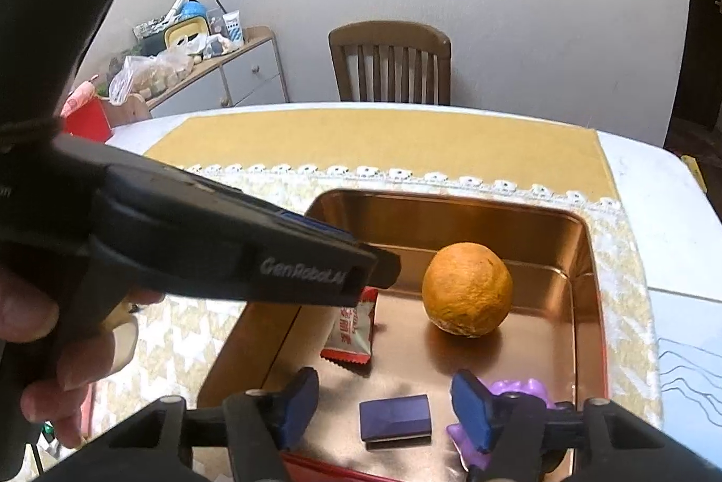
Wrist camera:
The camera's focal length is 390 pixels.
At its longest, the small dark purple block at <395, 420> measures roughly 0.036 m.
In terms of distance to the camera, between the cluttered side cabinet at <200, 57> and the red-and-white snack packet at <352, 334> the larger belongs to the cluttered side cabinet.
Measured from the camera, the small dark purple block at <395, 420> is 0.192 m away.
